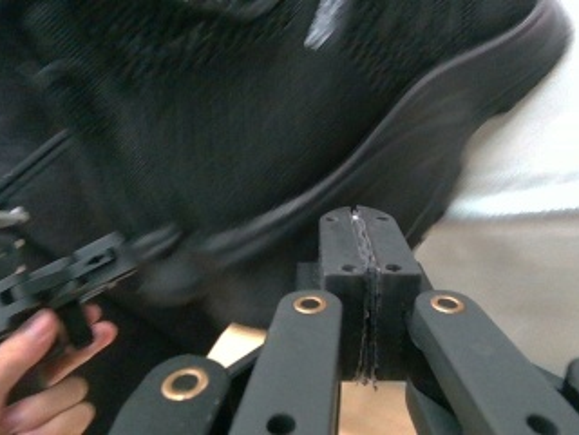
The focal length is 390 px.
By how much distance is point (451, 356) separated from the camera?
59mm

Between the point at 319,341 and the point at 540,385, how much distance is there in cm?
3.3

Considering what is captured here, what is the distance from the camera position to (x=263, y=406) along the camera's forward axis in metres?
0.05

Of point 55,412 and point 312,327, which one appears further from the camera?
point 55,412

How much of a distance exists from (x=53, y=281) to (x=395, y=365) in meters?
0.21

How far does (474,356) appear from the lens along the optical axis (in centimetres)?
5.9

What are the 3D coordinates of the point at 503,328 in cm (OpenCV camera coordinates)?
(17.2, 8.9, 30.1)

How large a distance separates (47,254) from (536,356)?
3.961 ft

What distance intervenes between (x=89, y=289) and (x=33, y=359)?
0.156 ft

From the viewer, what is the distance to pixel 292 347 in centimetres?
6.5

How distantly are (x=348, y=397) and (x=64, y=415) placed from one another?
0.23 m

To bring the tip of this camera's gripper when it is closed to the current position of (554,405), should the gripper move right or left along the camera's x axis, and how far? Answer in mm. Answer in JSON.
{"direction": "right", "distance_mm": 17}

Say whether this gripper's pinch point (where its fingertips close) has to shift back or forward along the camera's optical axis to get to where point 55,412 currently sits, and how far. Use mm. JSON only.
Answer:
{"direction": "forward", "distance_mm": 143}

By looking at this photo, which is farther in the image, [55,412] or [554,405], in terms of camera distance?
[55,412]

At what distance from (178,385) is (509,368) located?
0.05 metres

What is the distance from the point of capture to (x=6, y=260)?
291 mm

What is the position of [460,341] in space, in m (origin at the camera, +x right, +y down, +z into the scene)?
(0.028, 0.020, 0.062)

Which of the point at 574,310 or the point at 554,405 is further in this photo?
the point at 574,310

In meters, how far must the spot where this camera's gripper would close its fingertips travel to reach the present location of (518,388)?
0.06

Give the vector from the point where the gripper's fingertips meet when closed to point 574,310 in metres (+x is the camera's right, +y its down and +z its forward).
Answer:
(0.193, 0.063, 0.162)

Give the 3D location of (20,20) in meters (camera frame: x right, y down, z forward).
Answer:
(-0.730, -0.537, 1.126)

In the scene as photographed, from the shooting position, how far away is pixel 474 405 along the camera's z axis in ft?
0.17

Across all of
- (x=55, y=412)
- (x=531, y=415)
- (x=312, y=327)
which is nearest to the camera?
(x=531, y=415)

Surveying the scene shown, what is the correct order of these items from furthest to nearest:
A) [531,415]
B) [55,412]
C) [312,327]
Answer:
1. [55,412]
2. [312,327]
3. [531,415]

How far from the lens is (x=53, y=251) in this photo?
1.14 m

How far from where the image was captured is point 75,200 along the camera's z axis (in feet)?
3.82

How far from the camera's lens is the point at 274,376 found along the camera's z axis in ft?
0.19
